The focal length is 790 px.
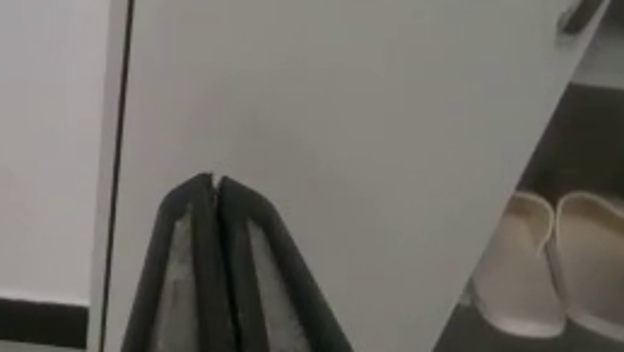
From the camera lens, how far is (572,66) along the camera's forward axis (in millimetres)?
435

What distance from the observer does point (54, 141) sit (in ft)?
2.36

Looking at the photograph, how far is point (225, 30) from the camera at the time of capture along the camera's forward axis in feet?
1.28

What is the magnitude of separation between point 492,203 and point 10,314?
56.9cm

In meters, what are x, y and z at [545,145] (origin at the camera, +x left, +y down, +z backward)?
(-0.204, -0.025, -0.775)

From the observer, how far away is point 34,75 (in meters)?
0.68

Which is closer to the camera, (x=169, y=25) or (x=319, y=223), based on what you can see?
(x=169, y=25)

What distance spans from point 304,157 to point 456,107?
81mm

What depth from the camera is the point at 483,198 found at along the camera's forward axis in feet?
1.58

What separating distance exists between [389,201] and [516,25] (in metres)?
0.12

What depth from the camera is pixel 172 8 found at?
37.7 centimetres

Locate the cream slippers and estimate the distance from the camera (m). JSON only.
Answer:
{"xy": [516, 264], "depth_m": 0.655}

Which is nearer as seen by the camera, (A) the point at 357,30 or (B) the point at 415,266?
(A) the point at 357,30

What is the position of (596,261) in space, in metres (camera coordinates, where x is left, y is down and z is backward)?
(-0.218, 0.069, -0.677)

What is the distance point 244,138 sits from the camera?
429 millimetres

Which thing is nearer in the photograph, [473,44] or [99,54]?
[473,44]

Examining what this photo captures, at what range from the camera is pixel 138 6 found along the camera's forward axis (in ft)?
1.22

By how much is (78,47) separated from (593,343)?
21.50 inches
